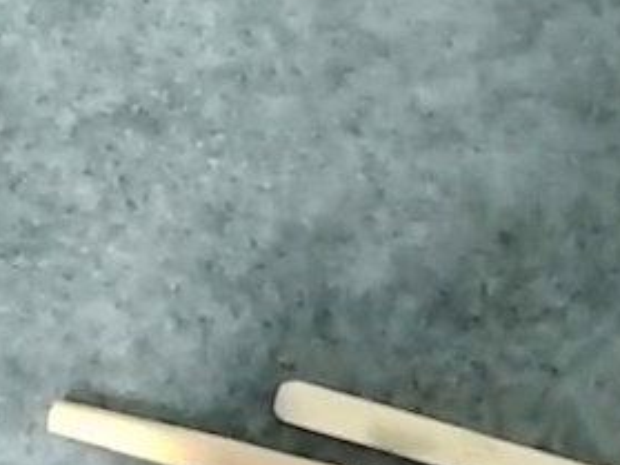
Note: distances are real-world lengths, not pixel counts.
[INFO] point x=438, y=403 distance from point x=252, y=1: 2 inches
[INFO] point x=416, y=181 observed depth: 5 inches
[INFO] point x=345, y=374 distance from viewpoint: 5 inches
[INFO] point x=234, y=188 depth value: 5 inches
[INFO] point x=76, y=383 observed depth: 5 inches
